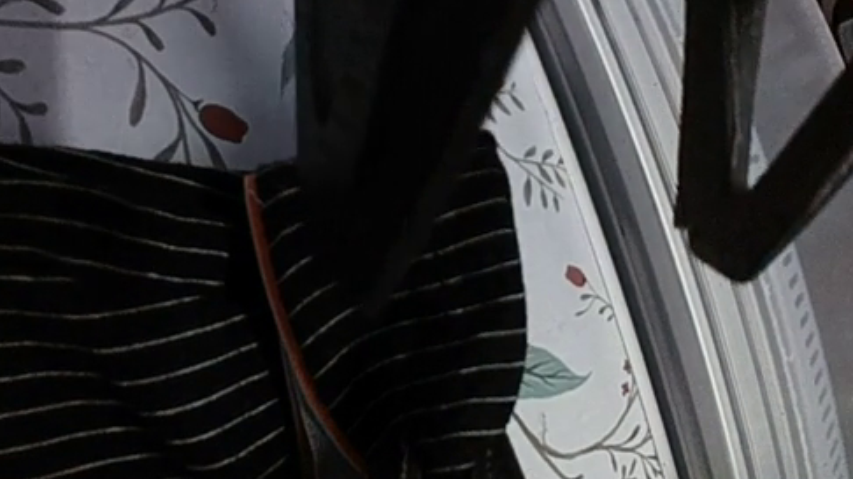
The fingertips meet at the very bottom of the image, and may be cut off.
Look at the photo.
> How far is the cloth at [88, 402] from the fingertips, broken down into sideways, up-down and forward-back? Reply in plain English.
The move that takes the tool tip to the cloth at [88, 402], in its own frame, is 5.6 cm to the left, 1.9 cm up and 1.0 cm back.
